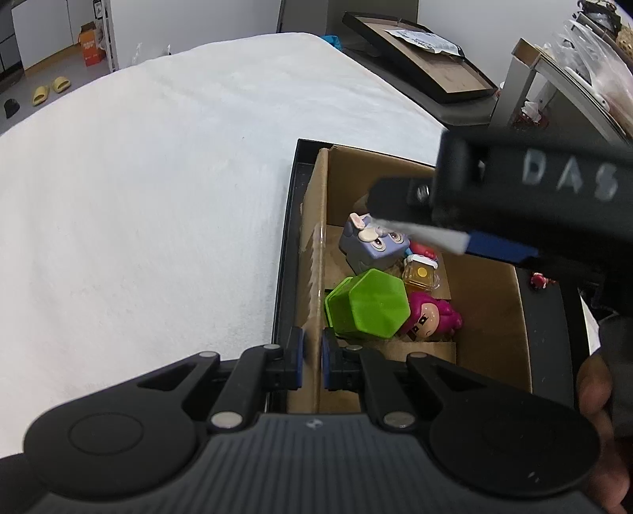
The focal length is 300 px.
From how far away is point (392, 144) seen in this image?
14.30 inches

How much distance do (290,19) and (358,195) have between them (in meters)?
1.514

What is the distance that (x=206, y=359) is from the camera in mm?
90

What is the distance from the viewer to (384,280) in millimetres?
196

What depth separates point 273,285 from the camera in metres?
0.240

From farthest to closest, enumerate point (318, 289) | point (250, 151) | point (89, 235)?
1. point (250, 151)
2. point (89, 235)
3. point (318, 289)

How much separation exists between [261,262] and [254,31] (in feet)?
5.089

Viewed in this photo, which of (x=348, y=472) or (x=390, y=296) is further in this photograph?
(x=390, y=296)

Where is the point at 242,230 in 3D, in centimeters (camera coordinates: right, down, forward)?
(-6.3, -3.1, 26.0)

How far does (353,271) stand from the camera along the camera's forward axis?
0.245 m

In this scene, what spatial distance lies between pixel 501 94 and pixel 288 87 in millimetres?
377

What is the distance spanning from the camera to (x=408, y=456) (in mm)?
47

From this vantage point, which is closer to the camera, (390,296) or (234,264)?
(390,296)

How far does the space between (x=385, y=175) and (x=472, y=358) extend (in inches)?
6.38

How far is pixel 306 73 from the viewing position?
1.396 feet

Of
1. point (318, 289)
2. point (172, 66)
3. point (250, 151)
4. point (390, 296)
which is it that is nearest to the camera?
point (318, 289)

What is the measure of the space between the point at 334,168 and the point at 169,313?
170mm

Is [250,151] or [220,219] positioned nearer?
[220,219]

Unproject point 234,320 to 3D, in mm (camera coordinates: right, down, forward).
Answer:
(-61, 42, 221)

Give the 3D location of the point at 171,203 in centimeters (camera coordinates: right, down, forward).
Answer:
(-13.8, -6.0, 26.0)

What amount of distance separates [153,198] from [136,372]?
0.168 metres

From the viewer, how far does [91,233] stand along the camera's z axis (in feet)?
0.749

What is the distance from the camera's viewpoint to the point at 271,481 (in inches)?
1.64
